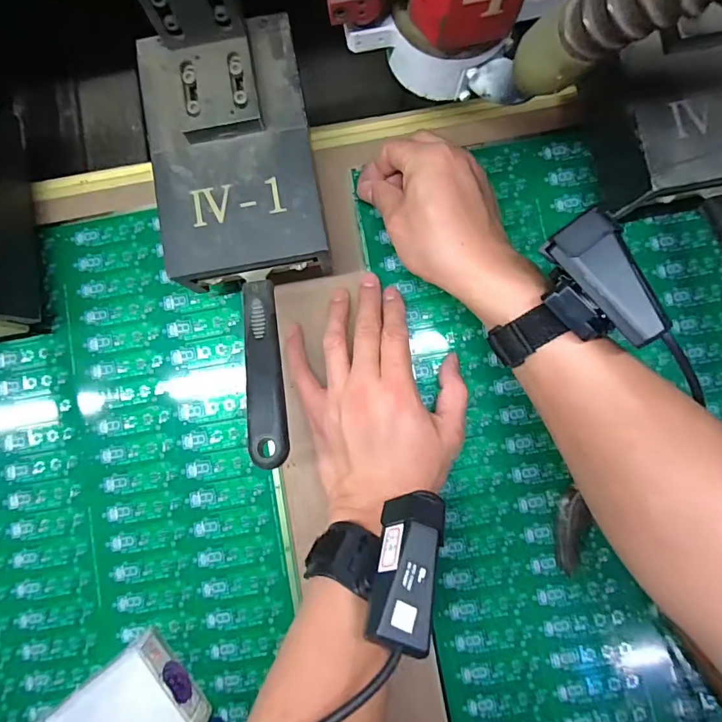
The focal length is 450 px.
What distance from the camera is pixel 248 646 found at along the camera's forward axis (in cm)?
35.5

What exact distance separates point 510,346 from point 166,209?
0.766 feet

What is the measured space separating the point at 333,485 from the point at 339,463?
0.060 feet

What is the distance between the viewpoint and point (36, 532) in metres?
0.359

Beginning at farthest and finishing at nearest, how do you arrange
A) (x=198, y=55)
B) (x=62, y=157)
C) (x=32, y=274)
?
(x=62, y=157), (x=32, y=274), (x=198, y=55)

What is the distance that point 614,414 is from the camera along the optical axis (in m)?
0.242

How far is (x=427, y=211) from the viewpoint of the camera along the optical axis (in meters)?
0.283

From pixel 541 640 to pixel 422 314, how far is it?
259 mm

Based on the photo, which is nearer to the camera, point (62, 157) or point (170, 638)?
point (170, 638)

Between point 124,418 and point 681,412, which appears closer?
point 681,412

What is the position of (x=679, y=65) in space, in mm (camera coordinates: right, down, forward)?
(203, -189, 283)

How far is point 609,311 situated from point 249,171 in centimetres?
22.7

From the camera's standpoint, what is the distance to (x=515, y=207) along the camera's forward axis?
1.194ft

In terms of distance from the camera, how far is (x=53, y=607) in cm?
35.7

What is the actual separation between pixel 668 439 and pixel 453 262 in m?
0.147

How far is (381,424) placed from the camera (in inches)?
12.13

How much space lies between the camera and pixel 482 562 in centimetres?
35.5

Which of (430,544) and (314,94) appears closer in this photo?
(430,544)

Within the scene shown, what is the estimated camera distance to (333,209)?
14.42 inches

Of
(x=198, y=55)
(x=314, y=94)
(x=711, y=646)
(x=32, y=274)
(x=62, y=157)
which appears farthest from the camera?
(x=314, y=94)

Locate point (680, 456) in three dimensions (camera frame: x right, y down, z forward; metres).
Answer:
(0.155, 0.046, 0.228)

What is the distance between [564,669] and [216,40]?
1.623ft

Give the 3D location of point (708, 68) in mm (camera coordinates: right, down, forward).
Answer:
(222, -187, 284)
